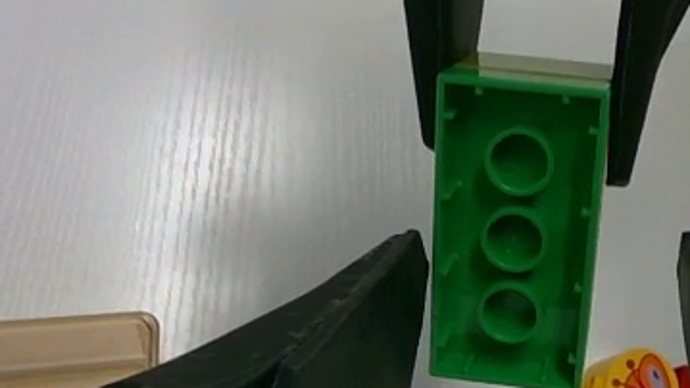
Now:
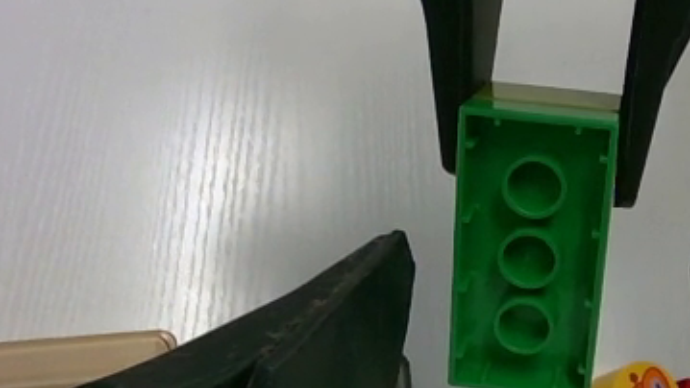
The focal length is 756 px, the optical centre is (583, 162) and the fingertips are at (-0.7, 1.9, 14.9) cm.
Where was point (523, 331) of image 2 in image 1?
[510, 318]
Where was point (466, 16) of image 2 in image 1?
out of view
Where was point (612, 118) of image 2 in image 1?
[602, 86]
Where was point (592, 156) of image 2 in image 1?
[581, 128]
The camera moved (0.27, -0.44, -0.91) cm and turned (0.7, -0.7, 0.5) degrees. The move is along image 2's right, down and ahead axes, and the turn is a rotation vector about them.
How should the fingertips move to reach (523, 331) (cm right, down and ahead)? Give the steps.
Match in image 1: (510, 318)
Lens distortion: small
Corrected for the turn = (510, 318) rotated by (-0.7, 0.7, -0.5) degrees = (521, 328)
Shift in y = 328 − 331 = -3 px, too small to triangulate
Depth by eye ≈ 16.7 cm
Right of the camera = (x − centre x) × depth ÷ focal length = (523 − 583) × 16.7 ÷ 756 = -1.3 cm
Down from the camera = (y − centre y) × depth ÷ focal length = (331 − 162) × 16.7 ÷ 756 = 3.7 cm
From the fingertips = (right, down, depth) − fingertips = (-1.3, 3.7, 16.7) − (-0.7, 1.9, 14.9) = (-0.6, 1.8, 1.8) cm
Between the fingers? no
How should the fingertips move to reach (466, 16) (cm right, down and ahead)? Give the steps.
Match in image 1: out of view, so can't triangulate
Depth by eye ≈ 14.9 cm
Right of the camera = (x − centre x) × depth ÷ focal length = (466 − 583) × 14.9 ÷ 756 = -2.3 cm
Down from the camera = (y − centre y) × depth ÷ focal length = (16 − 162) × 14.9 ÷ 756 = -2.9 cm
From the fingertips = (right, down, depth) − fingertips = (-2.3, -2.9, 14.9) − (-0.7, 1.9, 14.9) = (-1.6, -4.8, 0.0) cm
Between the fingers? no
